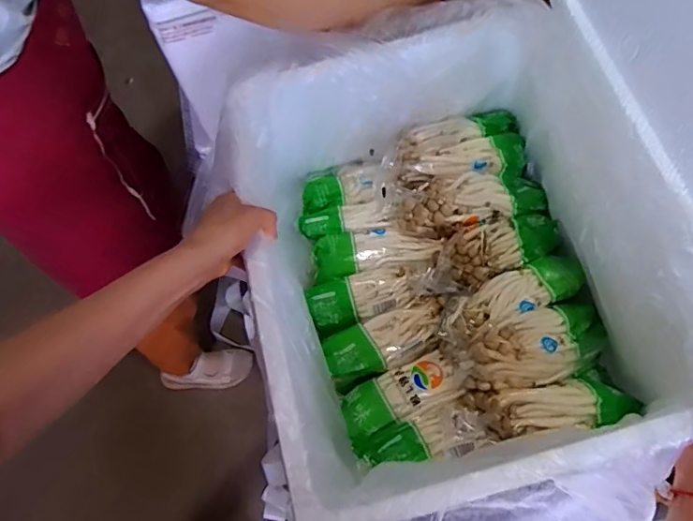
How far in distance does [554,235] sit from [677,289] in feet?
0.793

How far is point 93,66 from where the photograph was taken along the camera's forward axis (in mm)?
718

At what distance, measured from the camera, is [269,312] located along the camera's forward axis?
1.638ft

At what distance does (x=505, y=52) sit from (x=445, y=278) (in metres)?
0.297

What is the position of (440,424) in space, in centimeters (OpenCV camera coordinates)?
(10.8, 18.9, 60.1)

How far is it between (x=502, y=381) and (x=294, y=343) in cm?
24.7

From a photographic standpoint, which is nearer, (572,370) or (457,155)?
(572,370)

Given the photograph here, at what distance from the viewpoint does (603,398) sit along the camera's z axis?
56.5 cm

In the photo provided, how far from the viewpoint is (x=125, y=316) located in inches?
16.89

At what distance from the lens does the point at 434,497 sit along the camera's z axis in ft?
1.372

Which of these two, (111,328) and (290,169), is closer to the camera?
(111,328)

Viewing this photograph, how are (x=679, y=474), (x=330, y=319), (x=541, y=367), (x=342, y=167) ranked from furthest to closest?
1. (x=342, y=167)
2. (x=330, y=319)
3. (x=541, y=367)
4. (x=679, y=474)

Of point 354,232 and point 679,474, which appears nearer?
point 679,474

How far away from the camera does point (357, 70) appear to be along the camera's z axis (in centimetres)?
62.1

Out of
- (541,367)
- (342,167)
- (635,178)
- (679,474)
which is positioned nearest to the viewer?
(679,474)

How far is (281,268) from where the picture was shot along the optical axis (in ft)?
1.750

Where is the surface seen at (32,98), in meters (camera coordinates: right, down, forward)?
(-0.388, -0.200, 0.645)

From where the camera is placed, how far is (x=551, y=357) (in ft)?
1.915

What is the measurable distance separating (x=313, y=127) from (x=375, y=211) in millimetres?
138

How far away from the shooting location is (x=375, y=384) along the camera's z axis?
633 mm

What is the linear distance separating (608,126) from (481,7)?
0.203 m

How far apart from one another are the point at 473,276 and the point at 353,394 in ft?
0.691

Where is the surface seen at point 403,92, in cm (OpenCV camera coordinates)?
(7.3, -21.7, 67.6)
